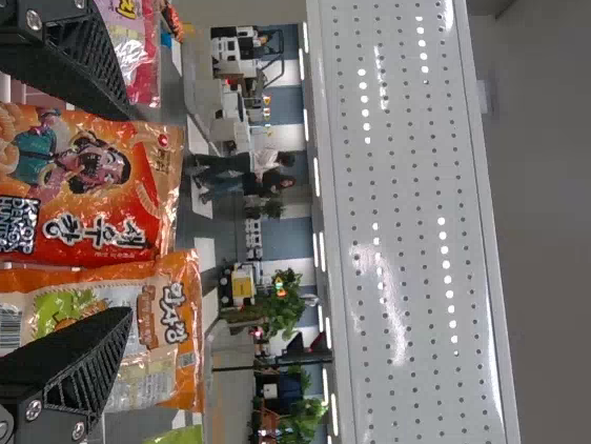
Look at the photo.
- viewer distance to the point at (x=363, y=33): 469mm.
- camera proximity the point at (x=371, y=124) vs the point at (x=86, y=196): The point at (x=86, y=196).
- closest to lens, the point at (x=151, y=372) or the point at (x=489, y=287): The point at (x=151, y=372).
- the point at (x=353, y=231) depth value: 449mm.
